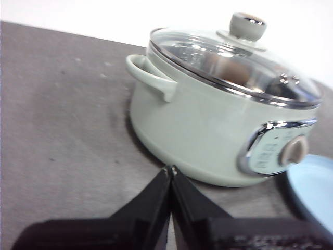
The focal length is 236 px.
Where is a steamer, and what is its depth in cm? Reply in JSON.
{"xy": [208, 130], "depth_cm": 24.8}
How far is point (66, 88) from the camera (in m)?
0.414
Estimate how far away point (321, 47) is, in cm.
101.3
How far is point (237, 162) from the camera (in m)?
0.262
